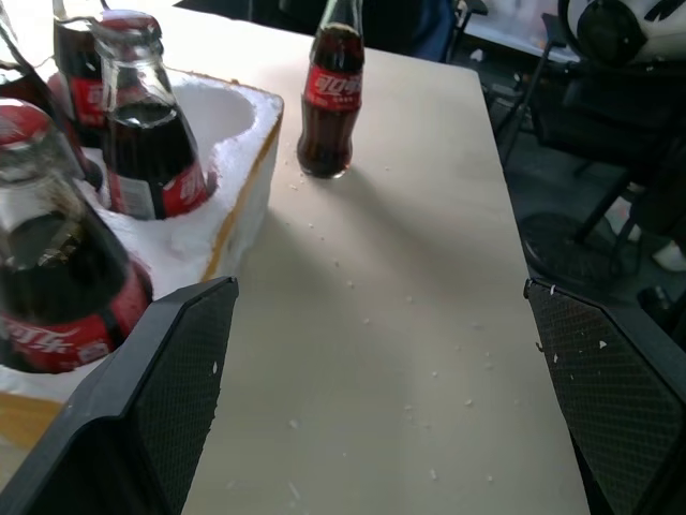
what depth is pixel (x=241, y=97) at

0.302 metres.

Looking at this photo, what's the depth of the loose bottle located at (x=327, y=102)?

0.368 metres.

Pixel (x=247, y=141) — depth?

0.264 metres.

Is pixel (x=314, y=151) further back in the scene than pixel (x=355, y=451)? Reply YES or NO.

YES.

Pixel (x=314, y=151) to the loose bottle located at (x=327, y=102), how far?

0.050 metres.

